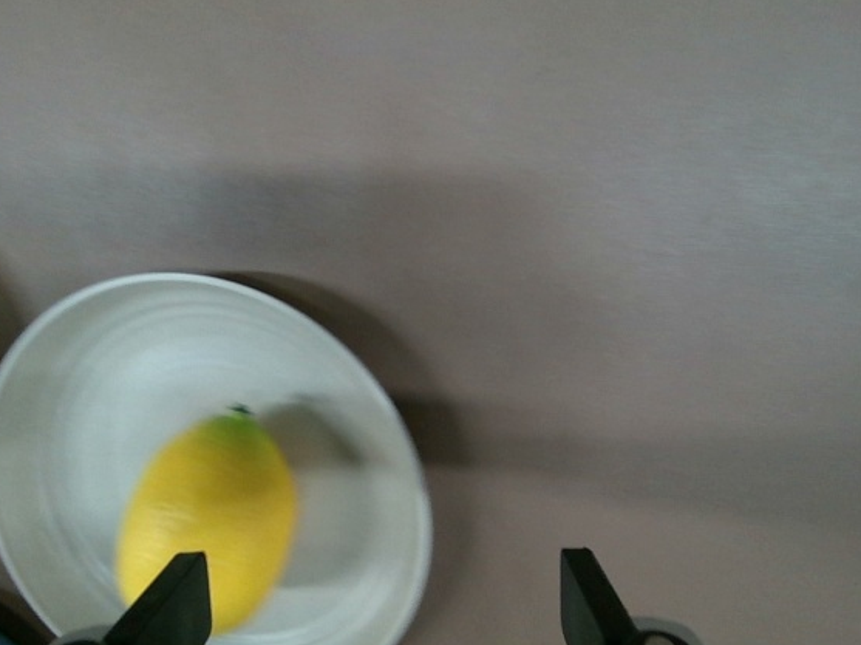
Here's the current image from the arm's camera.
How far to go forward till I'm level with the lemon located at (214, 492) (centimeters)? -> 4.4
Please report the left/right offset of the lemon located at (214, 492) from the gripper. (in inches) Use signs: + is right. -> -2.4
